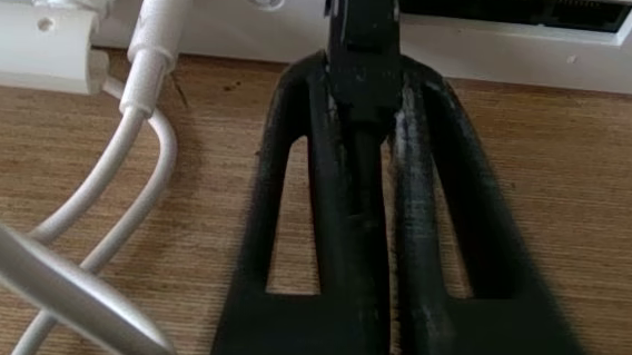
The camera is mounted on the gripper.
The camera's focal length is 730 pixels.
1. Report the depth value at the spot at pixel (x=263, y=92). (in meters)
about 0.14m
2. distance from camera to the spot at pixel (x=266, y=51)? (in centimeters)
about 14cm
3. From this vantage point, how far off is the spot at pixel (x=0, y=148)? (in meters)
about 0.13m
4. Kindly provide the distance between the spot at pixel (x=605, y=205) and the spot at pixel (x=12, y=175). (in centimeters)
about 10cm
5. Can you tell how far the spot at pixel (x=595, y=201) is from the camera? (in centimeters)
about 13cm
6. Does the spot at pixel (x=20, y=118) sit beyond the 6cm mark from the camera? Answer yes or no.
yes
